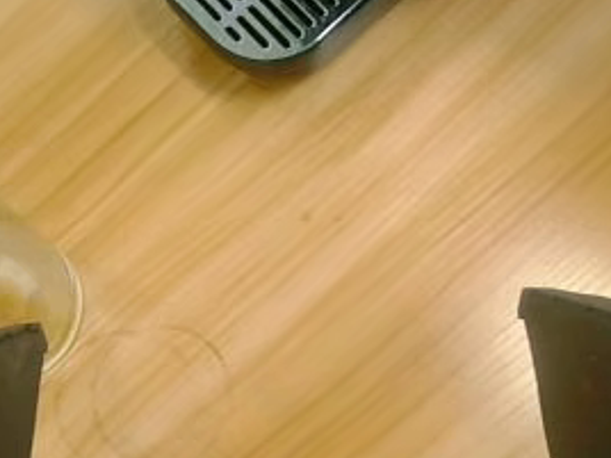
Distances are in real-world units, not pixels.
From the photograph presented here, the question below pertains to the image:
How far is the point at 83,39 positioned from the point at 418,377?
0.199 meters

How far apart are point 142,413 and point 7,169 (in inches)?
4.63

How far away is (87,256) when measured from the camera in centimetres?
28.0

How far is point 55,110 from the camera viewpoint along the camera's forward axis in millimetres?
298

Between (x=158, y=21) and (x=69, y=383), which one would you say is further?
(x=158, y=21)

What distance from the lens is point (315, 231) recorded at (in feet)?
0.917

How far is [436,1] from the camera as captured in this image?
0.306m

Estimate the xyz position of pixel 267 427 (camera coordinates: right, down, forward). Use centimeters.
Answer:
(-1.5, 7.7, 25.7)

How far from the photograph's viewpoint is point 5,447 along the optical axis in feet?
0.322

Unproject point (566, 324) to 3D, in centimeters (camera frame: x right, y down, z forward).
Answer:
(4.1, 1.5, 10.7)

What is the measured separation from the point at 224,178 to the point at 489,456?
0.154m

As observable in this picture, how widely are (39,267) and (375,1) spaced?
16.2 cm

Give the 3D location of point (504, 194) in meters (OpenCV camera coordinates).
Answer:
(0.079, -0.013, 0.282)

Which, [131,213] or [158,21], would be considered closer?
[131,213]

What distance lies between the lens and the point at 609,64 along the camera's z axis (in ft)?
0.970

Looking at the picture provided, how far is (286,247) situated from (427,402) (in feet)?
0.275

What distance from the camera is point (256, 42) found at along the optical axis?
27.8 centimetres

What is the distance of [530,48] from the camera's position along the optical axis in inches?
11.76

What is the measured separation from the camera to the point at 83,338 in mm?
270

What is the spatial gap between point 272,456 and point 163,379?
0.054 meters

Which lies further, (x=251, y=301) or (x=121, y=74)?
(x=121, y=74)
